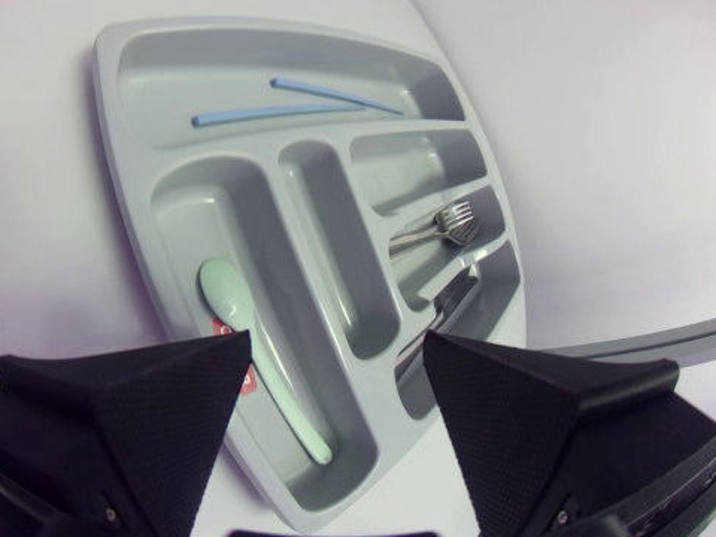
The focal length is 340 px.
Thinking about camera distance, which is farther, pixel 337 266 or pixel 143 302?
pixel 337 266

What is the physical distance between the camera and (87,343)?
0.364 feet

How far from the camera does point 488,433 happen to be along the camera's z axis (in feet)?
0.231

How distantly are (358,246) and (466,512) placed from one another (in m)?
0.364

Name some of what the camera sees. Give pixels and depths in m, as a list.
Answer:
- organizer (115, 90): 0.105 m

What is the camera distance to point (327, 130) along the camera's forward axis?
0.182m

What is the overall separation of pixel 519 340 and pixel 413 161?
14.18 inches

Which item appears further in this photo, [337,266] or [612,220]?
[612,220]

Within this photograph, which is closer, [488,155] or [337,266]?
[337,266]

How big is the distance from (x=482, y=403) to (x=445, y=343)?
2.3 cm

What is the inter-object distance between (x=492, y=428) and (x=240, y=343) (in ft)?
0.252

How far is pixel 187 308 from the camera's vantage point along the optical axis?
4.86 inches

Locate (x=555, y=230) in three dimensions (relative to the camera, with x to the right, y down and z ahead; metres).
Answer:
(0.419, -0.075, 0.628)

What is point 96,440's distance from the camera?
0.120 ft

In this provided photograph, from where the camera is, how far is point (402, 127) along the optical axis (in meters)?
0.235

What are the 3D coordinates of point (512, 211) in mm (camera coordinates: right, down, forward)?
(331, -119, 665)

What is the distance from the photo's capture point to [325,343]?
0.556ft

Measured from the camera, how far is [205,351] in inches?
3.03
